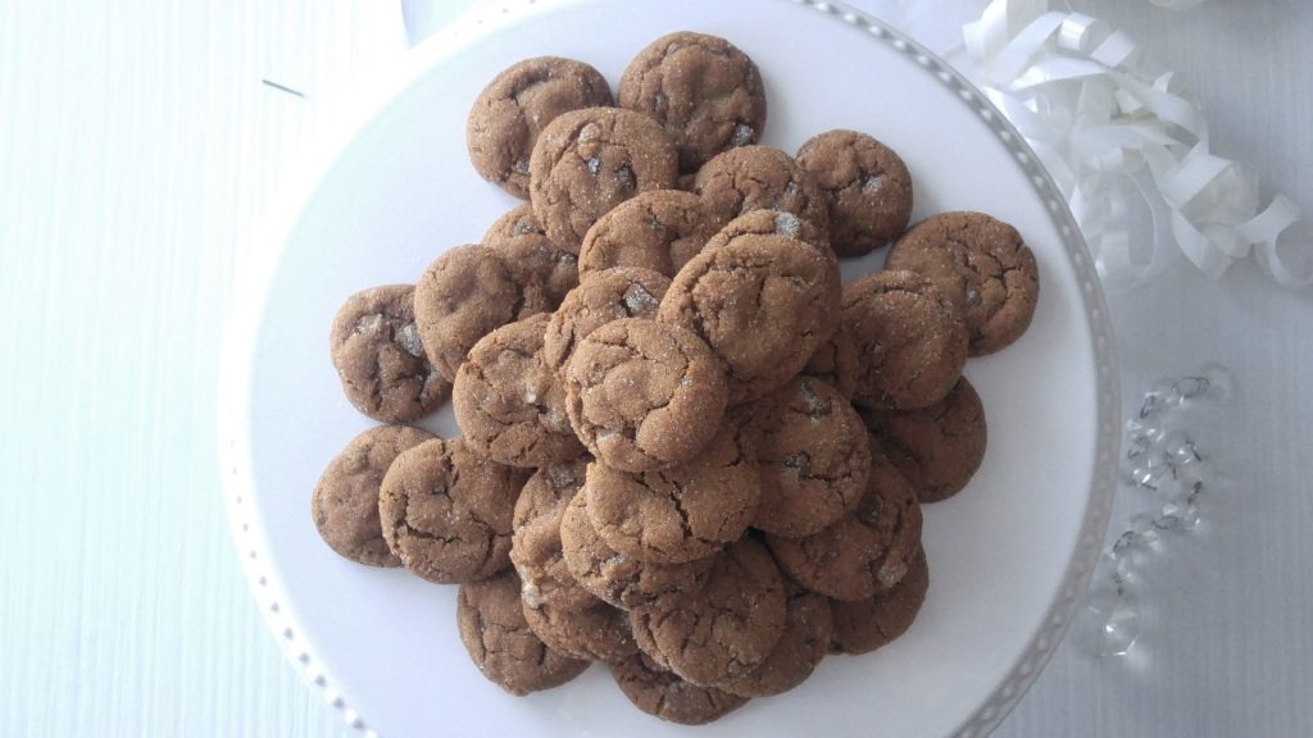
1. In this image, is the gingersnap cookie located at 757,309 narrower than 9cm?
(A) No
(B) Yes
(B) Yes
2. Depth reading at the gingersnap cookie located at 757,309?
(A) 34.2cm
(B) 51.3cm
(B) 51.3cm
